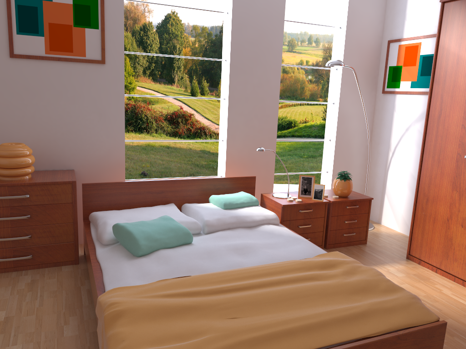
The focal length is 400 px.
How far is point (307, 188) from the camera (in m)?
3.37
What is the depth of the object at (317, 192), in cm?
331.6
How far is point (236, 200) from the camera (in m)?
3.17
